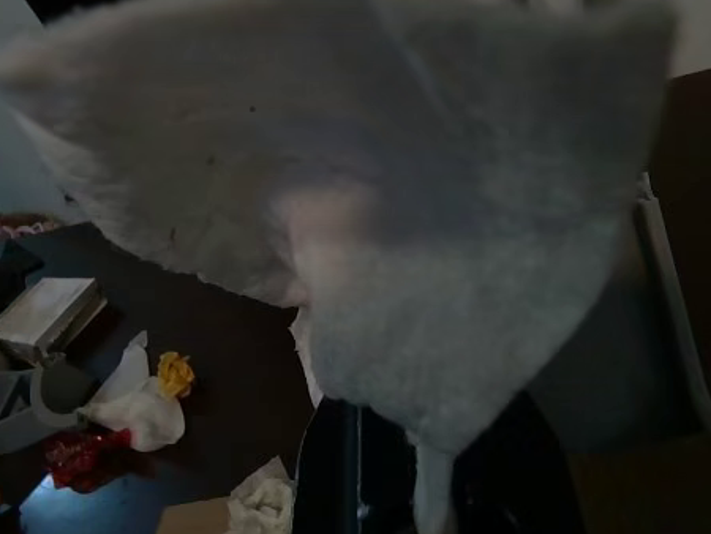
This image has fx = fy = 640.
Does pixel (81, 432) appear deeper in the image than pixel (247, 144)? Reply YES or NO.
YES.
Pixel (184, 206) is less than 10 centimeters from camera, true? Reply YES or NO.
YES.
distance from camera to pixel (120, 400) in cm?
Maybe 43.9 centimeters.
Pixel (100, 463) is how far from the camera in cm?
41.5 centimeters from the camera.
What distance separates pixel (351, 236) from pixel (120, 400) in cm?
Close to 41.0 centimeters.
